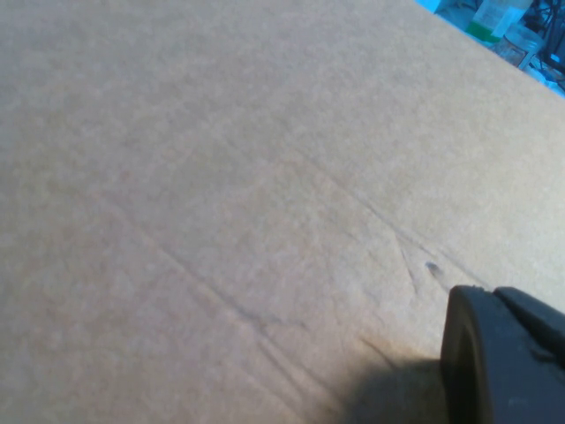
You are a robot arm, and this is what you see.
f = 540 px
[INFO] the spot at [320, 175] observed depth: 14.1 cm.
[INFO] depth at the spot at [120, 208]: 11.5 cm.
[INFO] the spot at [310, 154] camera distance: 14.6 cm.
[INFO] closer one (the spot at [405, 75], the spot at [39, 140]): The spot at [39, 140].
